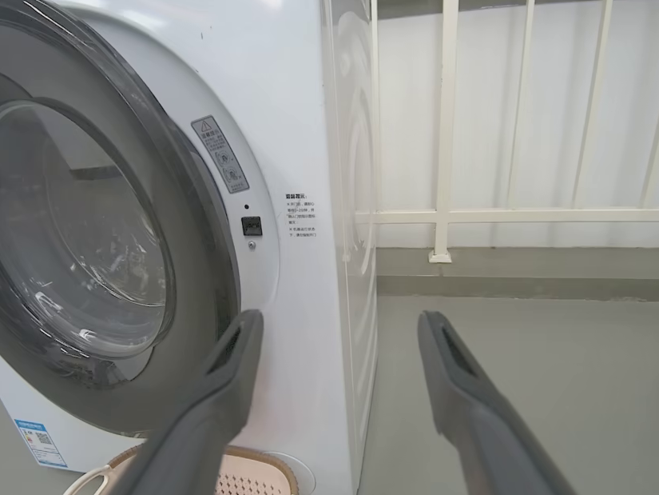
With pixel (633,334) set to zero depth, pixel (493,33) sits at 0.225 meters.
The camera sees pixel (157,13) at a depth of 0.384 meters.
Measured from the camera, pixel (233,90) is 0.393 meters away.
Measured from the camera, pixel (468,4) is 1.210 meters away.
